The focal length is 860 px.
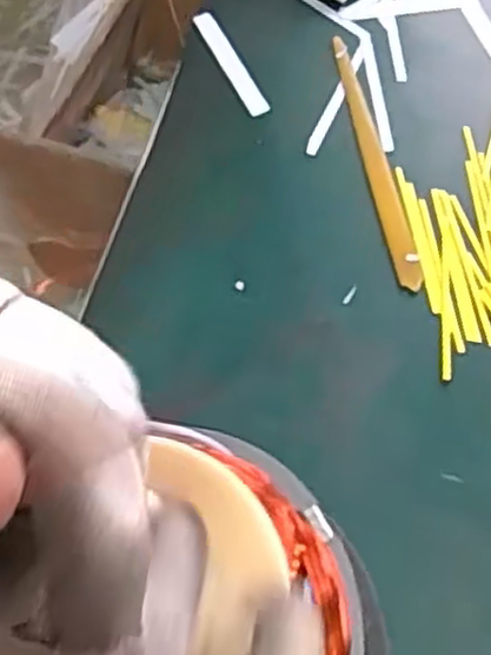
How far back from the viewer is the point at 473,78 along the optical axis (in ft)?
1.969

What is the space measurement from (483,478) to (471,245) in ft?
0.480

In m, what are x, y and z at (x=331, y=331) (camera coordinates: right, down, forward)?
(0.054, 0.001, 0.534)

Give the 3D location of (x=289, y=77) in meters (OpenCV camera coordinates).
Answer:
(0.032, -0.185, 0.616)

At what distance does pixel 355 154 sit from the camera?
0.581 meters

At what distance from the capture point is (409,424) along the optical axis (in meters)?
0.504

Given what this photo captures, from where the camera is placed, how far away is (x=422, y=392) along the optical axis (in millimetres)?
510

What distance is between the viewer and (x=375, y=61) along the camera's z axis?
24.23 inches

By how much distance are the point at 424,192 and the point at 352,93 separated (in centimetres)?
9.8

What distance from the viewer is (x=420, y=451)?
1.630ft

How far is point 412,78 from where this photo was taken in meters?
0.610

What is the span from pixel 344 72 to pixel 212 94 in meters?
0.099

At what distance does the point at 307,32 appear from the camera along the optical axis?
632mm

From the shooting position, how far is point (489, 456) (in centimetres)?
49.1

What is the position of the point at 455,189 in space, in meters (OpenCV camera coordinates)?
(0.142, -0.093, 0.562)
